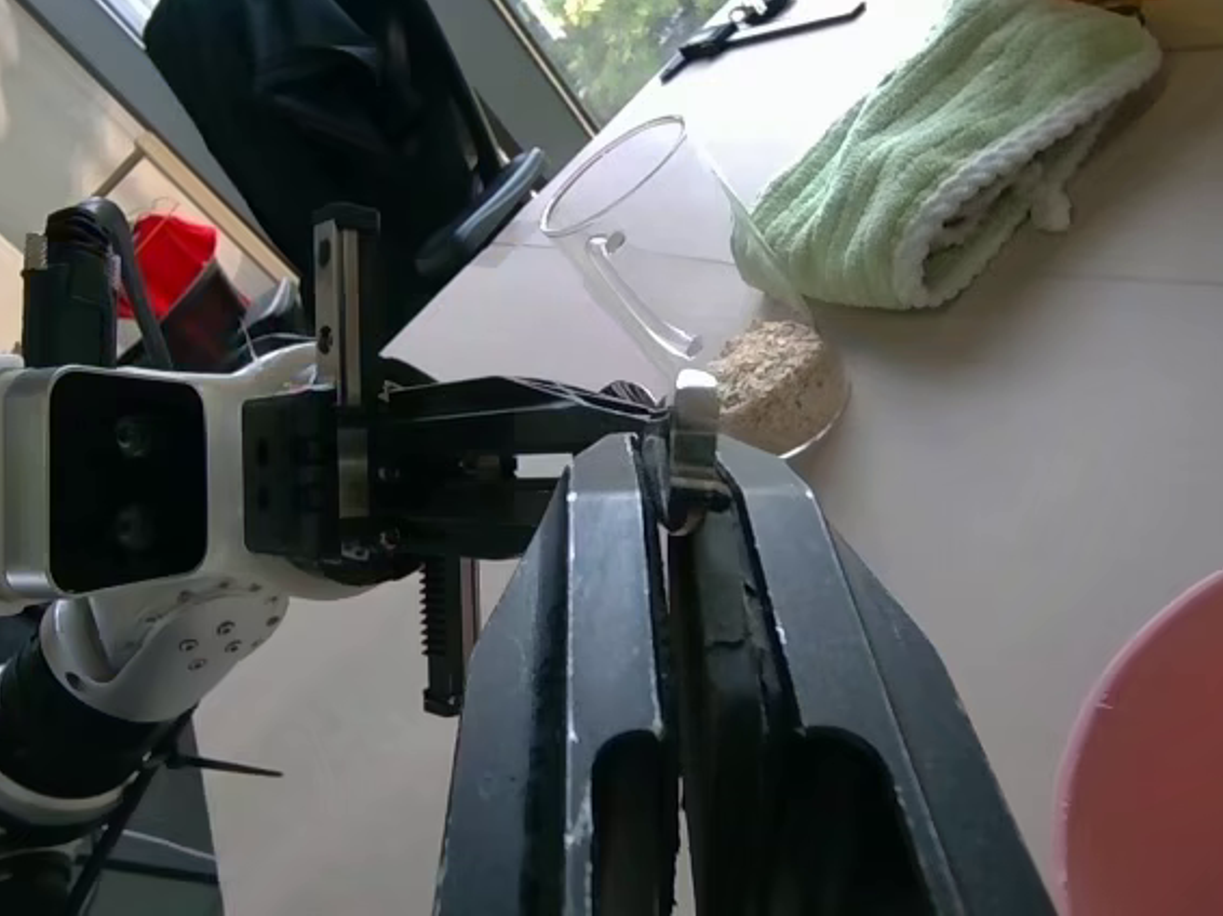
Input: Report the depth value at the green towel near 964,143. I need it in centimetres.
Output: Approximately 31.8 cm
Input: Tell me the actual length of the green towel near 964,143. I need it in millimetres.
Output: Approximately 150 mm
